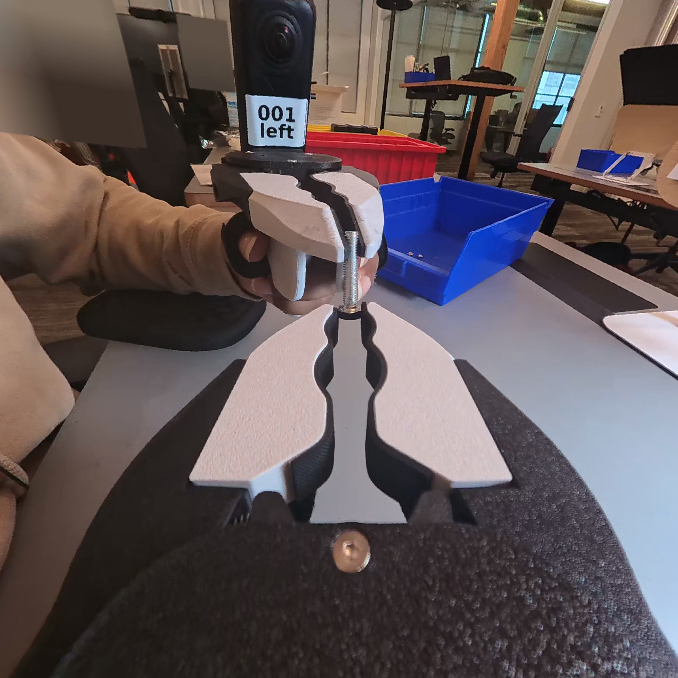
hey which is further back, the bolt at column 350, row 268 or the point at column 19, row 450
the point at column 19, row 450
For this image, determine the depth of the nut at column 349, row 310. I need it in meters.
0.127 meters
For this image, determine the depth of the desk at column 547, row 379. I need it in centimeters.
30.4 centimeters
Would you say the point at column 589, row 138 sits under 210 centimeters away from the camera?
no
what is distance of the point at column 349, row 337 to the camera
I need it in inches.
13.6 inches
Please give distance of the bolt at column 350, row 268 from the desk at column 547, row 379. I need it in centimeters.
27.8 centimeters
